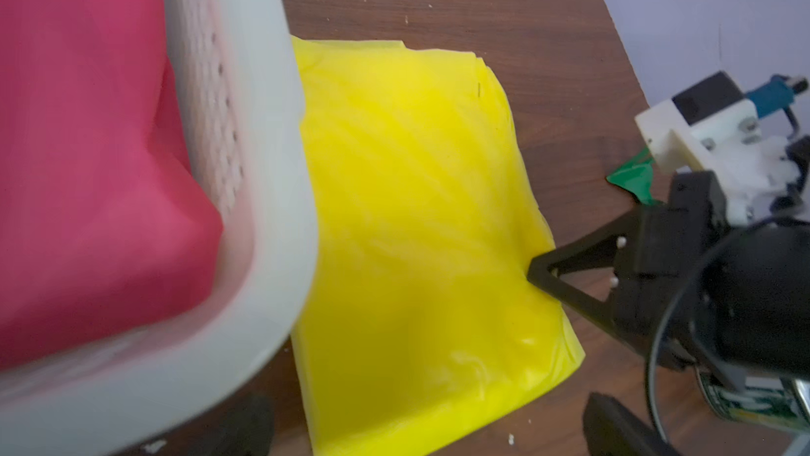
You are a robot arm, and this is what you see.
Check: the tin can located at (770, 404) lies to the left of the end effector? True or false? False.
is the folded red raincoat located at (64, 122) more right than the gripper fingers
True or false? False.
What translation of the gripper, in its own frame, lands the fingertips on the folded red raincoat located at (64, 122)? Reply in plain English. Measured from the fingertips in the tool frame, the folded red raincoat located at (64, 122) lies 99 millimeters to the left, 66 millimeters up and 29 millimeters forward.
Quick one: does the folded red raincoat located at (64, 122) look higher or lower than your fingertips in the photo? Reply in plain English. In the photo, the folded red raincoat located at (64, 122) appears higher than the fingertips.
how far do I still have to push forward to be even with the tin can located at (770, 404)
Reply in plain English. Along the gripper's pointing direction, the tin can located at (770, 404) lies ahead of the fingertips by 80 millimeters.
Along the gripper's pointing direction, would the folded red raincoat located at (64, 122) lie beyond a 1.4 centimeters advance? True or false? True.
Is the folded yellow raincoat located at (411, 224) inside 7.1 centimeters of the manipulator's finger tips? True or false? False.
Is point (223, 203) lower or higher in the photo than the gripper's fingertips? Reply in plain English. Point (223, 203) is higher in the photo.
